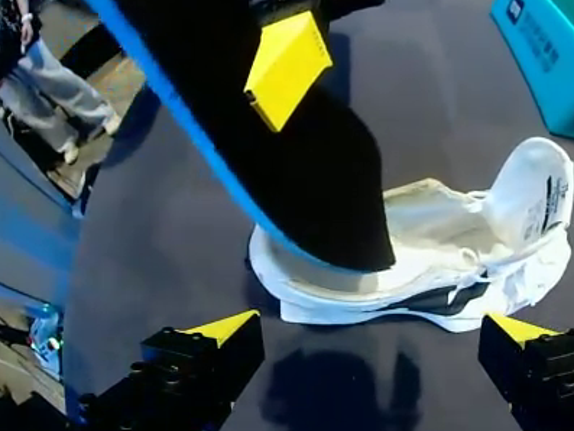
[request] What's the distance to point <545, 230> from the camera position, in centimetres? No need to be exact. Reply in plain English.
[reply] Point <545, 230> has a depth from the camera of 11 centimetres.
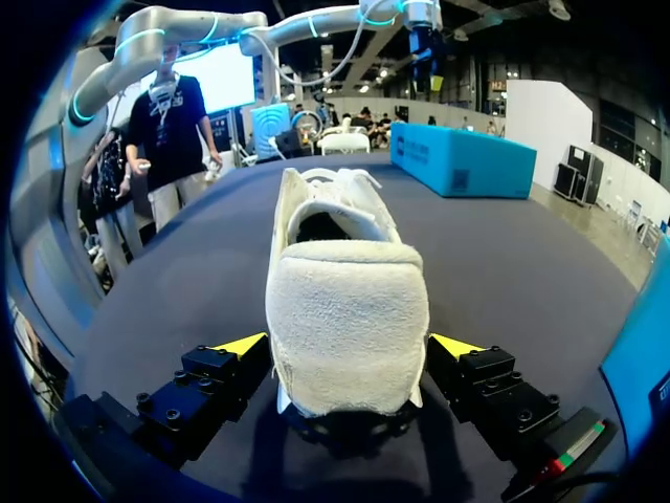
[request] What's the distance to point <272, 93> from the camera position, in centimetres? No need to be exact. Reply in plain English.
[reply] Point <272, 93> has a depth from the camera of 412 centimetres.
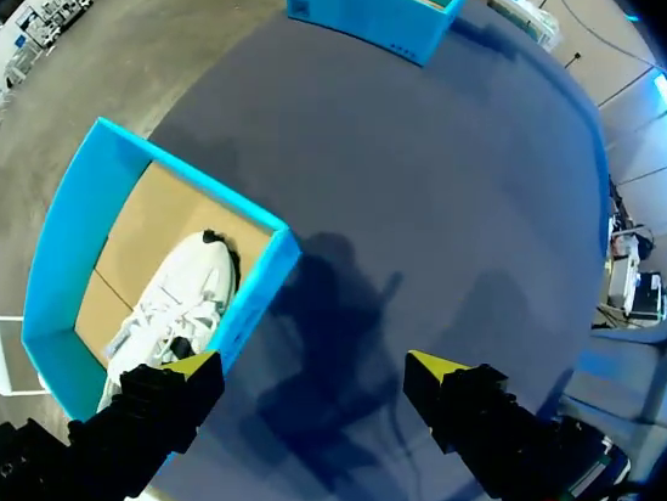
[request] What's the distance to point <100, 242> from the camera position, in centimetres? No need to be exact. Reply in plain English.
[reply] Point <100, 242> has a depth from the camera of 29 centimetres.
